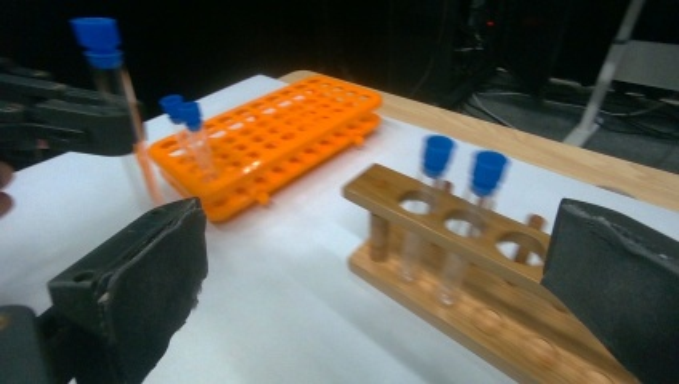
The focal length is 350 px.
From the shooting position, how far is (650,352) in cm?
6.3

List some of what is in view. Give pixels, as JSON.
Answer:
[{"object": "wooden rack", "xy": [471, 271]}]

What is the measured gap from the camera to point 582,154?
40.1cm

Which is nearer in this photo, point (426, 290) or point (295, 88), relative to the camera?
point (426, 290)

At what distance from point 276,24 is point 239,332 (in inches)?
55.72

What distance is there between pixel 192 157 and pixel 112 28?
147 mm

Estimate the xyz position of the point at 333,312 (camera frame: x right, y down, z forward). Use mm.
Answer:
(-3, 86, 248)

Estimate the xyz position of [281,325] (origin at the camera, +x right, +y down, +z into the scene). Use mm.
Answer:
(-40, 93, 243)

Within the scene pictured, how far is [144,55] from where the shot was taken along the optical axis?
1.017m

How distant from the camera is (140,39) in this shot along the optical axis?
3.253 feet

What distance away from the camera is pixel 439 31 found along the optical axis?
4.660 feet

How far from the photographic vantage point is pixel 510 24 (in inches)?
70.43

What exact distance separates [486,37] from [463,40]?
222 millimetres

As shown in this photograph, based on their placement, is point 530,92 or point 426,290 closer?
point 426,290

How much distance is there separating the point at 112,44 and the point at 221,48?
120.9 cm

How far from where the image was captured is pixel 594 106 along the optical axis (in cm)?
140.1

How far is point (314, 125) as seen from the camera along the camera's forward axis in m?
0.366

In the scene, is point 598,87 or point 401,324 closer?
point 401,324
